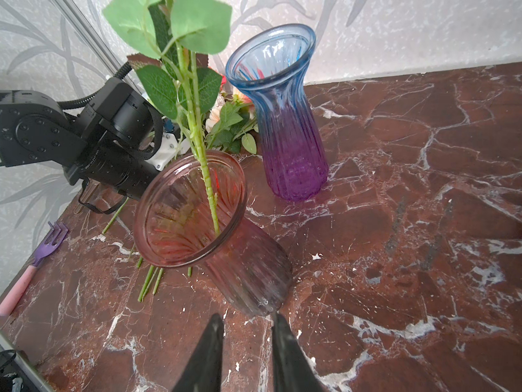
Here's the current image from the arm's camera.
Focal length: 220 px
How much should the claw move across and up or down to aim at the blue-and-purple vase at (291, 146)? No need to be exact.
Right 67 mm / up 12 mm.

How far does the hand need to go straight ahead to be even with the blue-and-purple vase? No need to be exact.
Approx. 233 mm.

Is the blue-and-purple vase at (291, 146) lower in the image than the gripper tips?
No.

